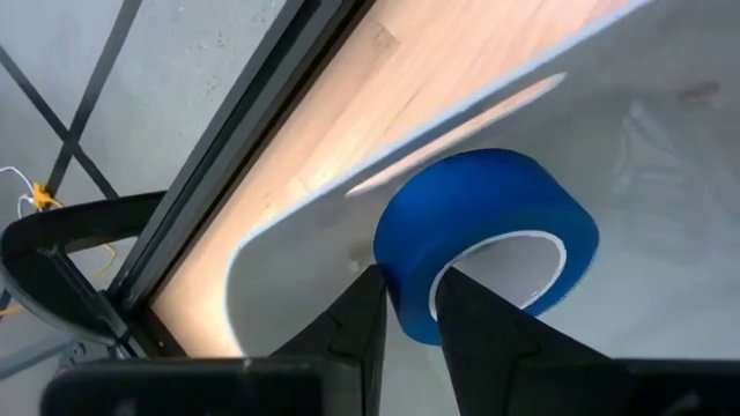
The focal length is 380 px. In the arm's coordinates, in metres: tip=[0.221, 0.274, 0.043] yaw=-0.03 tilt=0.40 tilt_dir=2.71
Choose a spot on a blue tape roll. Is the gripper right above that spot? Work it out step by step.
Blue tape roll: at (486, 236)
Where the gripper would land: (407, 277)
Error right in the image ≈ 0.023 m
Error up in the image ≈ 0.016 m
Image right, in the arm's axes = (cos(yaw), sin(yaw)) = (cos(-0.03), sin(-0.03)) = (1.000, -0.030)
Image up, in the arm's axes = (-sin(yaw), cos(yaw)) = (0.030, 1.000)
Move = error right * image right + error up * image up = 0.023 * (1.000, -0.030) + 0.016 * (0.030, 1.000) = (0.023, 0.015) m
New position = tip + move = (0.221, 0.274) + (0.023, 0.015) = (0.244, 0.289) m
Distance to move = sqrt(0.023^2 + 0.015^2) = 0.027 m
Lined up (within 0.02 m)? 0.027 >= 0.02, so no
